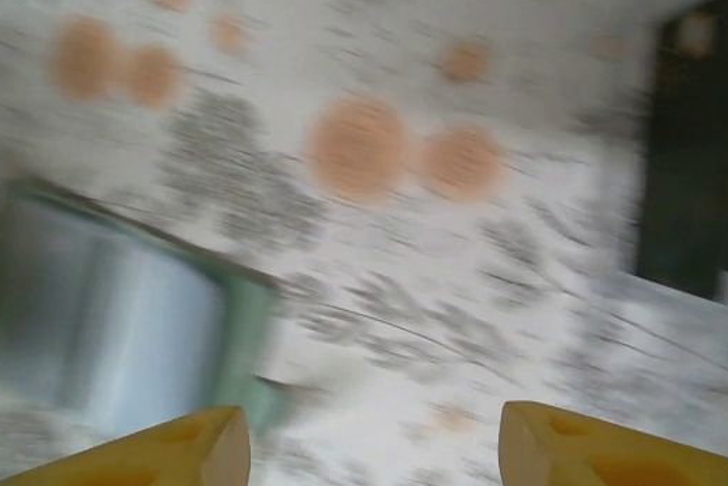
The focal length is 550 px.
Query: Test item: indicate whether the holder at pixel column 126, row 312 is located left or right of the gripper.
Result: Left, no doubt.
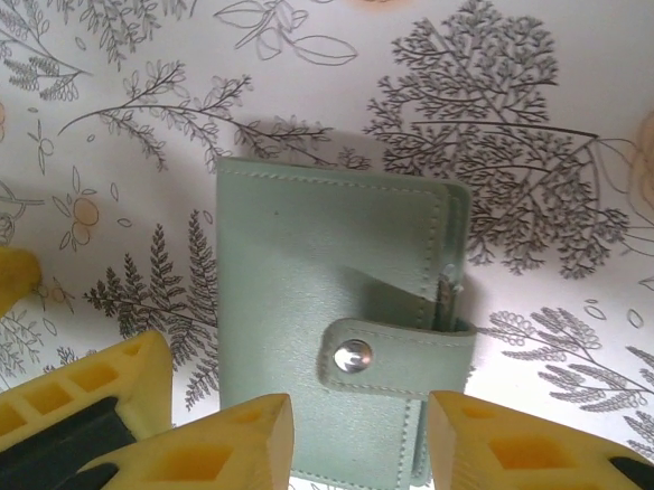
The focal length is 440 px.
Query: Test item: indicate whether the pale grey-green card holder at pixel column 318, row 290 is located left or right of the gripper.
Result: Left, no doubt.
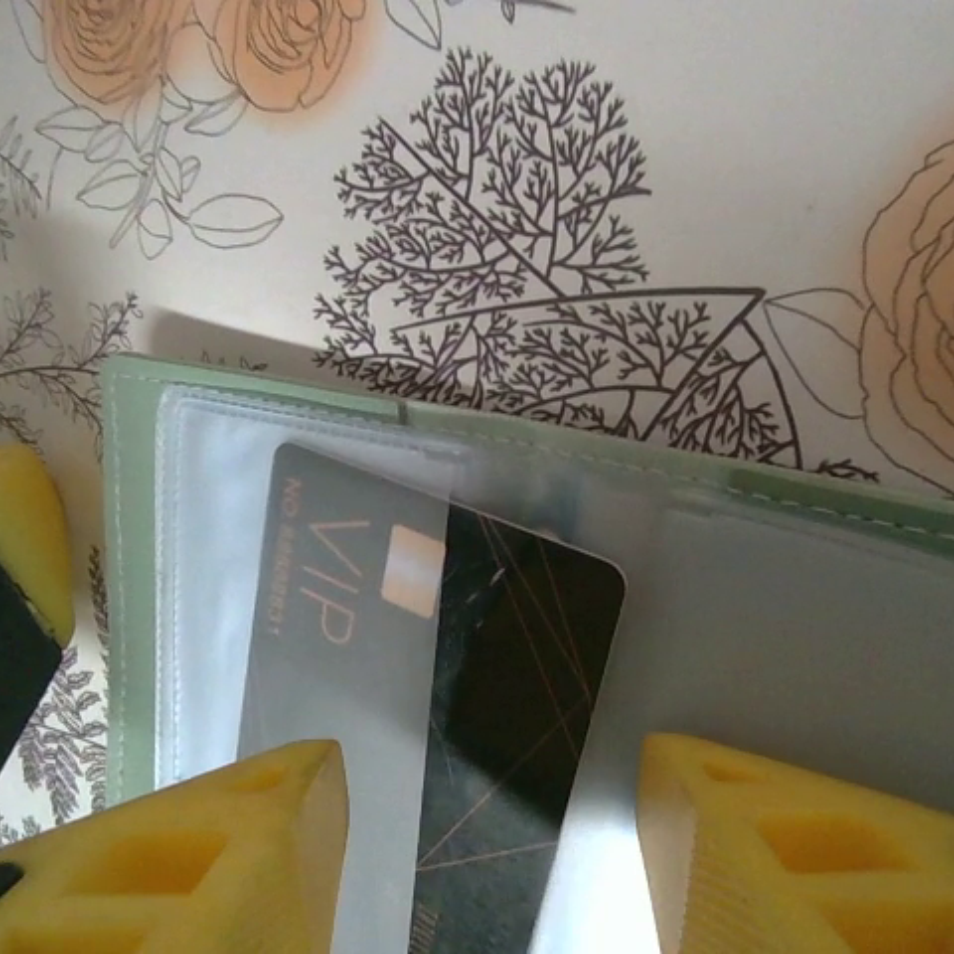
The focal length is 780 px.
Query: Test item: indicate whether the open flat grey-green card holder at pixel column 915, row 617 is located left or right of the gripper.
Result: Right, no doubt.
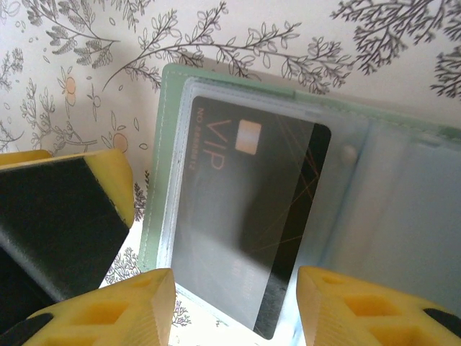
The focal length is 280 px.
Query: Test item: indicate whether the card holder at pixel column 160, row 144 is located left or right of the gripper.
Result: Left, no doubt.
